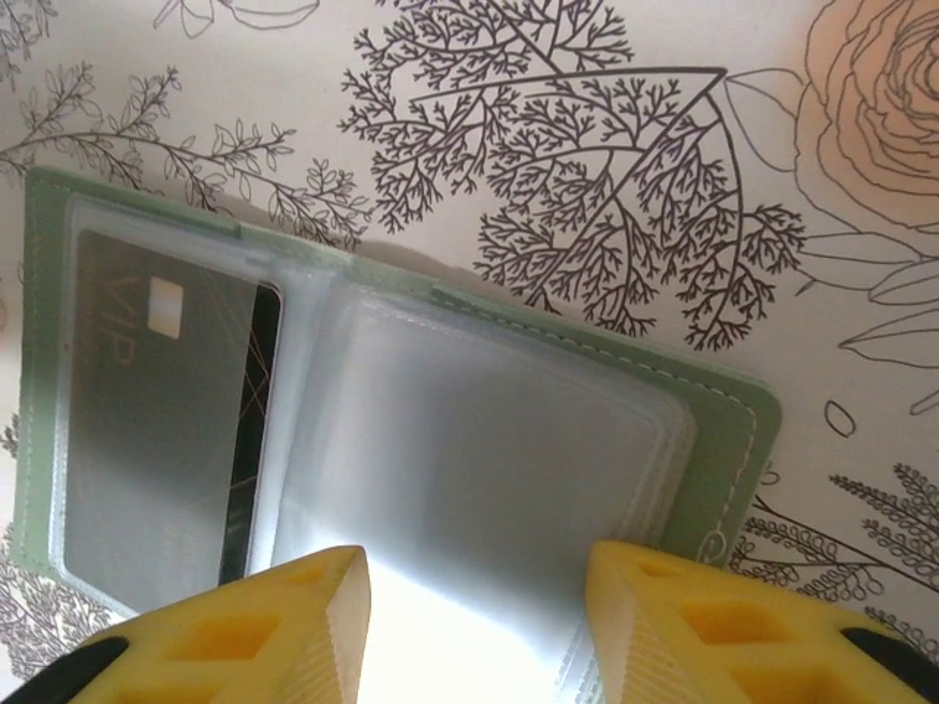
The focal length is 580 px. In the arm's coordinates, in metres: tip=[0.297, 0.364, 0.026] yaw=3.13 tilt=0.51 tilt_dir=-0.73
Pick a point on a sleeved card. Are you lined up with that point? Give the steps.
Sleeved card: at (162, 426)
Where the gripper would land: (502, 544)
Error right in the picture ≈ -0.081 m
Error up in the picture ≈ 0.015 m
Picture right, in the arm's axes = (cos(yaw), sin(yaw)) = (cos(3.13), sin(3.13)) = (-1.000, 0.012)
Picture up, in the arm's axes = (-sin(yaw), cos(yaw)) = (-0.012, -1.000)
Move = error right · picture right + error up · picture up = -0.081 · (-1.000, 0.012) + 0.015 · (-0.012, -1.000) = (0.081, -0.016) m
Target = tip + move = (0.297, 0.364) + (0.081, -0.016) = (0.378, 0.348) m
Distance to move = √(0.081² + (-0.016)²) = 0.083 m
Lined up (within 0.02 m)? 0.083 ≥ 0.02, so no
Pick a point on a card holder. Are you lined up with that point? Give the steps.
Card holder: at (726, 455)
Where the gripper would land: (502, 544)
Error right in the picture ≈ 0.037 m
Error up in the picture ≈ 0.019 m
Picture right, in the arm's axes = (cos(yaw), sin(yaw)) = (cos(3.13), sin(3.13)) = (-1.000, 0.012)
Picture up, in the arm's axes = (-sin(yaw), cos(yaw)) = (-0.012, -1.000)
Move = error right · picture right + error up · picture up = 0.037 · (-1.000, 0.012) + 0.019 · (-0.012, -1.000) = (-0.037, -0.019) m
Target = tip + move = (0.297, 0.364) + (-0.037, -0.019) = (0.260, 0.345) m
Distance to move = √((-0.037)² + (-0.019)²) = 0.042 m
Lined up (within 0.02 m)? 0.042 ≥ 0.02, so no
